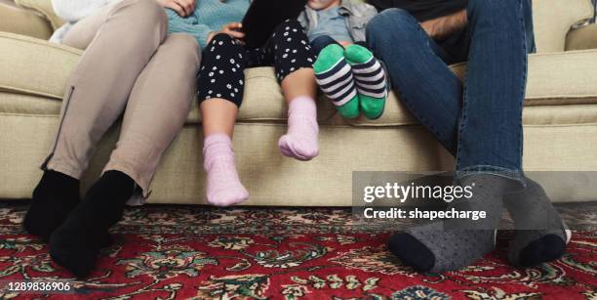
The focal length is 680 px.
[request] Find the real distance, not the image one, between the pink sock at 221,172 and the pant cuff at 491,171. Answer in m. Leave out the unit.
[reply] 0.59
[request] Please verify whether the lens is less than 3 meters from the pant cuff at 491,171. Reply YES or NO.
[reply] YES.
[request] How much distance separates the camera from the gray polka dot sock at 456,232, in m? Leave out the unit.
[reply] 1.42
